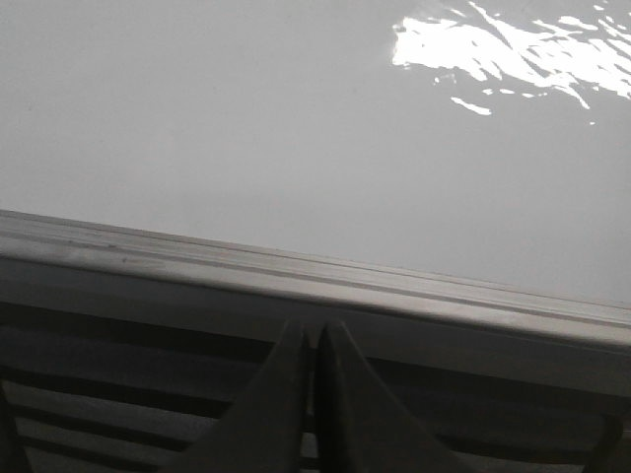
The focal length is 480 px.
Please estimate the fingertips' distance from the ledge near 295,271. around 3.4 inches
